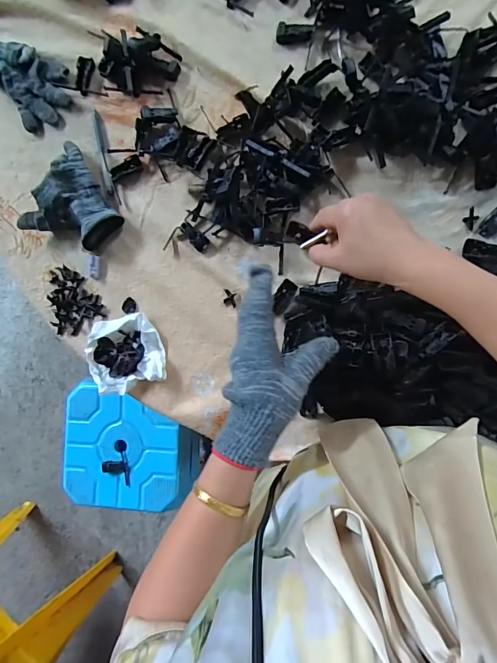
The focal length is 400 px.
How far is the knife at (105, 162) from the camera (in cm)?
55.3
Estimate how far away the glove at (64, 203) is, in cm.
54.9
